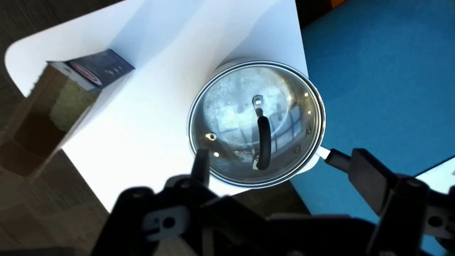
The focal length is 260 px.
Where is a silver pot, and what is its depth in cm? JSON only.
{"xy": [310, 148], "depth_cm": 35.1}
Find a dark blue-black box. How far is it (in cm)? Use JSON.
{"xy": [79, 79], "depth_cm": 24.3}
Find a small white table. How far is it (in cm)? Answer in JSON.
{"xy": [171, 57], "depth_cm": 37.9}
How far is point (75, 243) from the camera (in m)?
1.277
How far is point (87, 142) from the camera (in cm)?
41.9
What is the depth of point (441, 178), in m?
0.705
